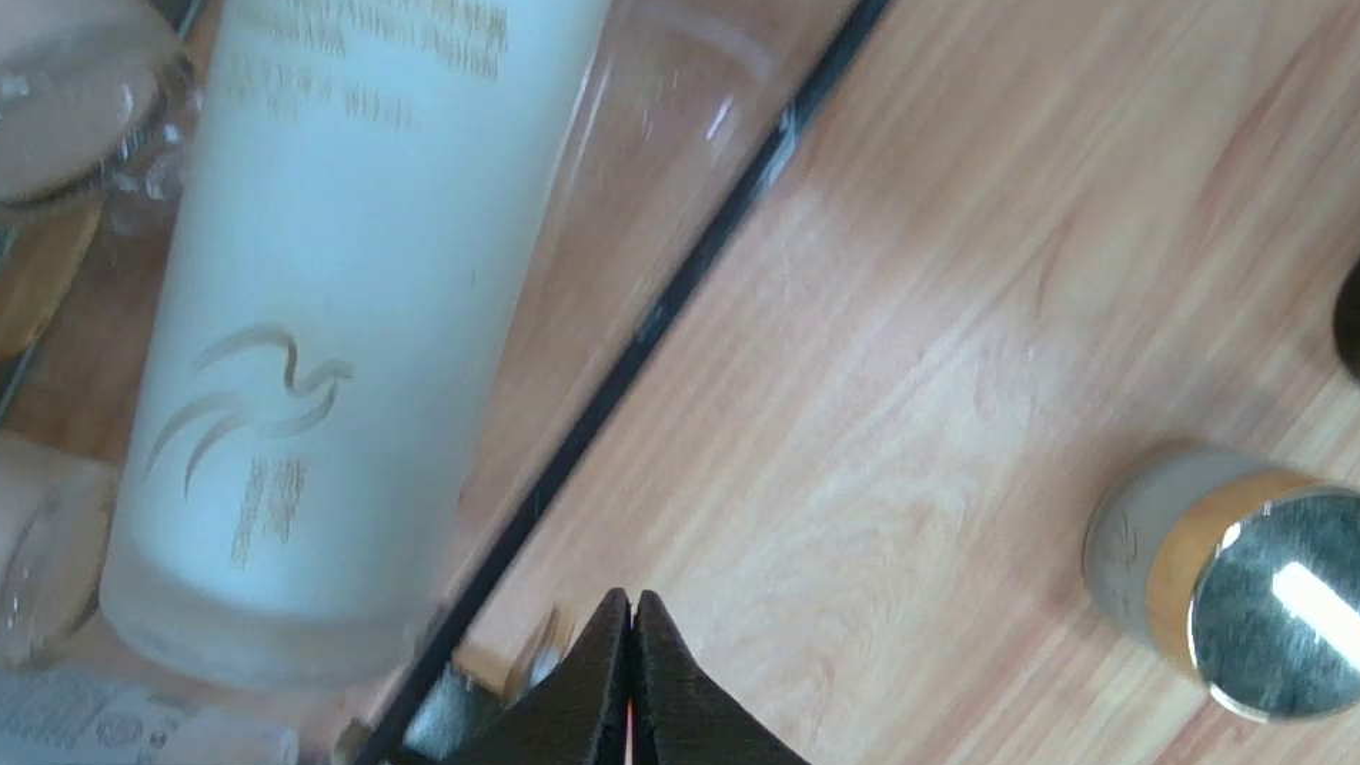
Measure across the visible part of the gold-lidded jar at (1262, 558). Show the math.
Actual span ≈ 5.3 cm
Endpoints: (1216, 699), (1292, 470)
Span in pixels = √((1292 − 1216)² + (699 − 470)²) = 241 px
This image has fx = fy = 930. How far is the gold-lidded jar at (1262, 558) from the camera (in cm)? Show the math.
Distance from the camera = focal length × actual span / span in pixels = 930 × 5.3 / 241 = 20.5 cm
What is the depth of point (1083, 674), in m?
0.255
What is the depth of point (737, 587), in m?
0.247
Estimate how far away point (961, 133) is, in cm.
22.0
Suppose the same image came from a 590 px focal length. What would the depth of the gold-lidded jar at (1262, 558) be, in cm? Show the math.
Distance from the camera = focal length × actual span / span in pixels = 590 × 5.3 / 241 = 13.0 cm
